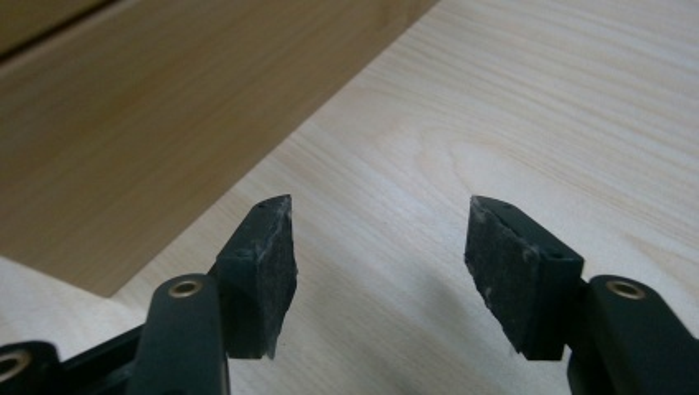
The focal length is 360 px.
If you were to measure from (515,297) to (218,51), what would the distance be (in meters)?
0.100

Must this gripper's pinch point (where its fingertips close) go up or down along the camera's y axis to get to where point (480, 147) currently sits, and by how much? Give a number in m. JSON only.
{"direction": "up", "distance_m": 0.027}

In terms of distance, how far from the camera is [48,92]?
0.075m

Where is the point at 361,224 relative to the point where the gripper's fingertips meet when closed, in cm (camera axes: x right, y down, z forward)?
(-0.4, 0.3, 1.8)

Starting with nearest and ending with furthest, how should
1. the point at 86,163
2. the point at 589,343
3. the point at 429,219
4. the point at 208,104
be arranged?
the point at 589,343, the point at 86,163, the point at 208,104, the point at 429,219

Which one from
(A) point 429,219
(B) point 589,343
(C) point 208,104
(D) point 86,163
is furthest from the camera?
(A) point 429,219

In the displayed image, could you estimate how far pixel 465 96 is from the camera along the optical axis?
161mm

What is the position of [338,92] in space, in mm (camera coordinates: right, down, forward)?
(-5, -48, 165)

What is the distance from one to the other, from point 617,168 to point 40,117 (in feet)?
0.592

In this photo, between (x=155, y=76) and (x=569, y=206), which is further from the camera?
(x=569, y=206)

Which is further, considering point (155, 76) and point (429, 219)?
point (429, 219)

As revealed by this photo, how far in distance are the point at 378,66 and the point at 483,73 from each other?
5.0 centimetres

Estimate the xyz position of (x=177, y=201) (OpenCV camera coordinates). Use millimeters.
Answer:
(-58, 2, 121)

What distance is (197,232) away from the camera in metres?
0.131

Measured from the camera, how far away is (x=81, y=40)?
7.5 cm

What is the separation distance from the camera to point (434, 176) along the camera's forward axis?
140 mm

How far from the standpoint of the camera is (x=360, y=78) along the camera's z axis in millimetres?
170

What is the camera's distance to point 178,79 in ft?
0.320

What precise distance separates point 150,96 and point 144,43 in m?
0.014

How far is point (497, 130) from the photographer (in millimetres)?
150

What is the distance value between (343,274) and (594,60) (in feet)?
0.516

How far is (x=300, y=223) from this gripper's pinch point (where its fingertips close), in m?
0.033

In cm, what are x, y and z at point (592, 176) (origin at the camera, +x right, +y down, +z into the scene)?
(9.3, -0.8, 13.6)

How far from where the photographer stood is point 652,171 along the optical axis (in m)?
0.136

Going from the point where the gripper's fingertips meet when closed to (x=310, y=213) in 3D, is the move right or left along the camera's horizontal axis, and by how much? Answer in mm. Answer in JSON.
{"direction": "left", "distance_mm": 23}

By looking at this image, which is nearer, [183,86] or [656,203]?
[183,86]
